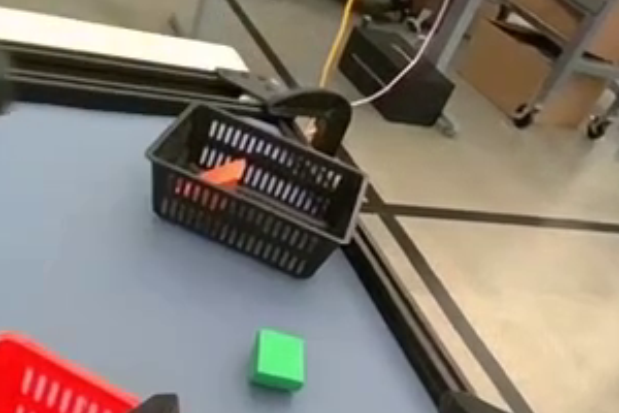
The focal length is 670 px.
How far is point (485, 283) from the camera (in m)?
2.150
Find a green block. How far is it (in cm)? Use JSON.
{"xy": [279, 360], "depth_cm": 39.8}
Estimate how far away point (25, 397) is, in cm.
31.6
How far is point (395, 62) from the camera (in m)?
2.911
